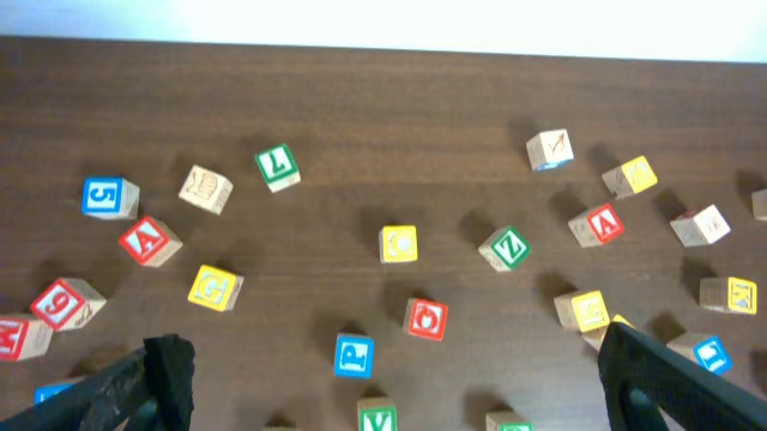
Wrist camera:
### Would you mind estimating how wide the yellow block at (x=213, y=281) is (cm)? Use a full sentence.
Edge to edge, the yellow block at (x=213, y=281) spans 3.2 centimetres.

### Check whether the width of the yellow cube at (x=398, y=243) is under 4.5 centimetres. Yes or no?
yes

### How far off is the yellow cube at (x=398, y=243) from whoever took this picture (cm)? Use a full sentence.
The distance from the camera to the yellow cube at (x=398, y=243) is 34.8 centimetres.

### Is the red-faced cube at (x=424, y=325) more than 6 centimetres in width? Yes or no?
no

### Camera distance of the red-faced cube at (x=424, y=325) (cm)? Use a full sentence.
The red-faced cube at (x=424, y=325) is at a depth of 33.7 centimetres.

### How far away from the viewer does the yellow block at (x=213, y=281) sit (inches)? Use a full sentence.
The distance between the lens and the yellow block at (x=213, y=281) is 12.8 inches.

